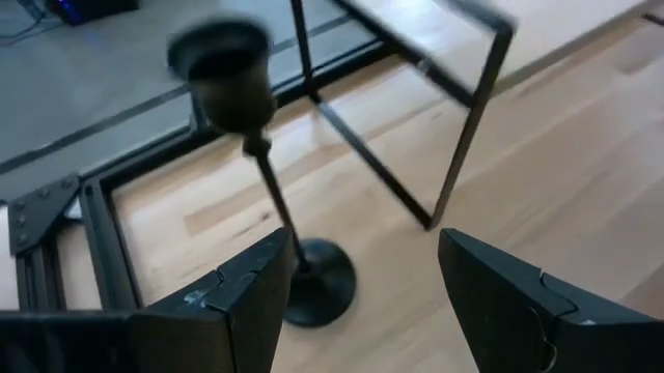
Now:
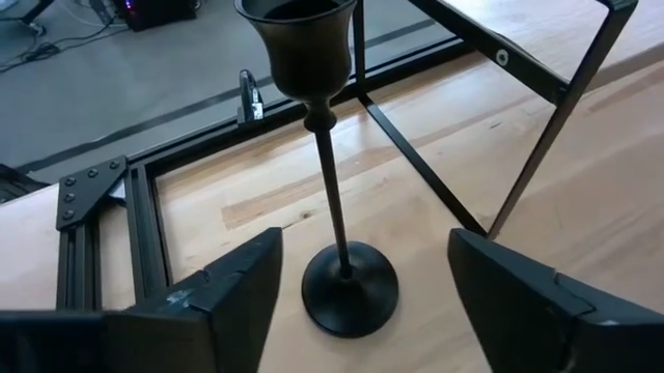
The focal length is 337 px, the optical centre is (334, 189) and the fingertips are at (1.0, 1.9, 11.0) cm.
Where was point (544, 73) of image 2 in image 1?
[455, 84]
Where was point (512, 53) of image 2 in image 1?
[430, 63]
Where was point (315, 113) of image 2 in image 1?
[252, 143]
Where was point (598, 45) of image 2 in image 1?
[489, 67]
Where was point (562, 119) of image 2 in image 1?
[474, 125]
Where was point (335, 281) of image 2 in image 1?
[295, 276]
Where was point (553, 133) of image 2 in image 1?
[469, 135]
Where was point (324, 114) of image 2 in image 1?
[260, 143]
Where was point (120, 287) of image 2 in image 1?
[86, 304]
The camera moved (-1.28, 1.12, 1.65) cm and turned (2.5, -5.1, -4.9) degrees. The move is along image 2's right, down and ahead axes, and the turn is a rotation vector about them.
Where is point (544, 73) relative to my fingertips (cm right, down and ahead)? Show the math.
In image 1: (455, 84)
Lens distortion: small
Without the rotation = (455, 84) rotated by (-2.5, 5.1, 4.9) degrees = (497, 108)
Disparity in x = 497 − 544 = -47 px
Pixels from centre = 497 − 334 = 163 px
Depth = (focal length × move right − pixels from centre × move ahead) / disparity = (337 × (-1.28) − 163 × 1.65) / (-47) = (-431.36 − 268.95) / (-47) = -700.31 / (-47) = 14.9 cm
Right of the camera = (x − centre x) × depth / focal length = (544 − 334) × 14.9 / 337 = 9.3 cm
Down from the camera = (y − centre y) × depth / focal length = (73 − 189) × 14.9 / 337 = -5.1 cm
From the fingertips = (right, down, depth) − fingertips = (9.3, -5.1, 14.9) − (1.0, 1.9, 11.0) = (8.3, -7.0, 3.9) cm
Would closing now pinch that exact spot? no
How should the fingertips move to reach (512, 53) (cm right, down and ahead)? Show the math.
In image 1: (430, 63)
Lens distortion: small
Without the rotation = (430, 63) rotated by (-2.5, 5.1, 4.9) degrees = (472, 86)
Disparity in x = 472 − 512 = -40 px
Pixels from centre = 472 − 334 = 138 px
Depth = (focal length × move right − pixels from centre × move ahead) / disparity = (337 × (-1.28) − 138 × 1.65) / (-40) = (-431.36 − 227.7) / (-40) = -659.06 / (-40) = 16.5 cm
Right of the camera ≈ 8.8 cm
Down from the camera ≈ -6.8 cm
From the fingertips = (right, down, depth) − fingertips = (8.8, -6.8, 16.5) − (1.0, 1.9, 11.0) = (7.8, -8.7, 5.5) cm
Would closing now pinch that exact spot? no
